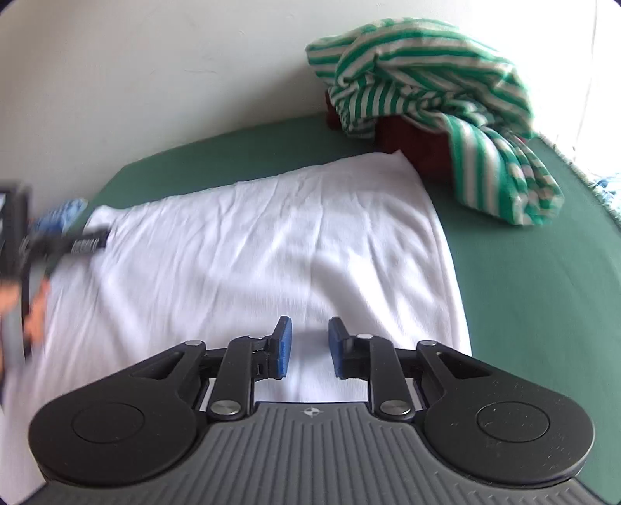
**Question:** Distance of the white garment located at [271, 249] from the lens (metres)?
**Answer:** 0.286 meters

**Question:** From the viewpoint of this shot, is point [173, 359] under 0.2 meters away?
**Answer:** yes

**Question:** Which is further off, point [75, 363] or point [110, 158]?
**Answer:** point [110, 158]

**Question:** what is distance of point [426, 279] to the camera
(in metres)
**Answer:** 0.222 meters

**Question:** camera to point [475, 238] distance pls
(in metres)
**Answer:** 0.241 meters

**Question:** Give the depth of point [213, 161] relative to the camera. (in metres)
**Answer:** 0.500 meters

**Question:** Tell me if point [228, 194] is nearer to the camera than 0.8 meters.
**Answer:** yes

